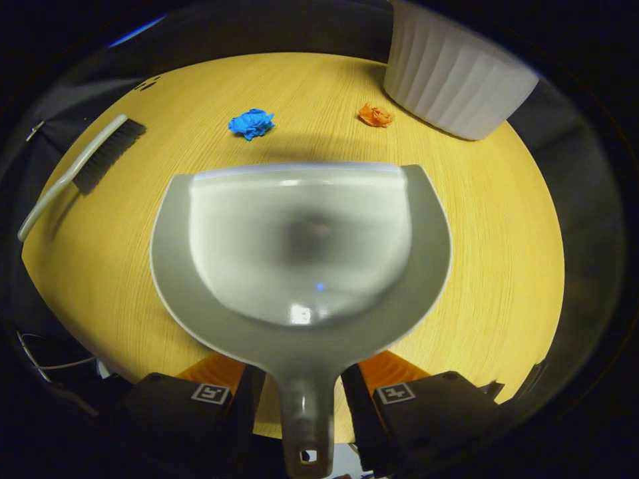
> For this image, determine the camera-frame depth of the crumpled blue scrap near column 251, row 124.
184 mm
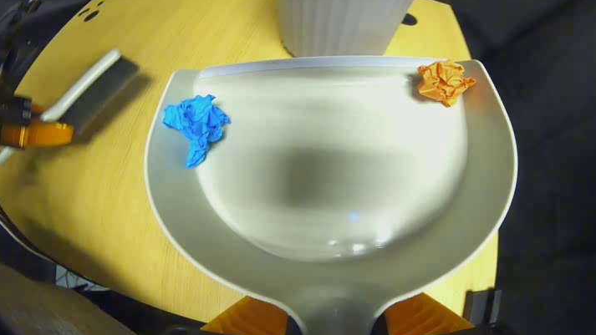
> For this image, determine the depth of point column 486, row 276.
222 mm
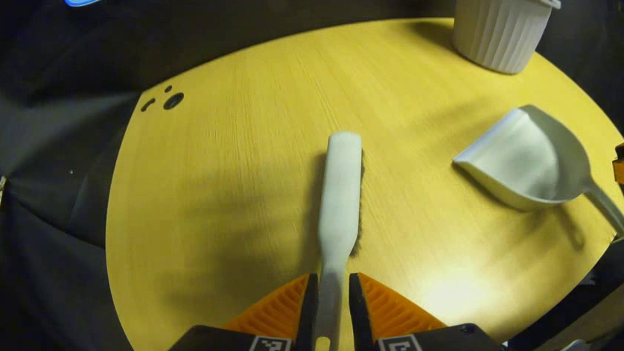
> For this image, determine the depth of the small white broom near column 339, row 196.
178 mm
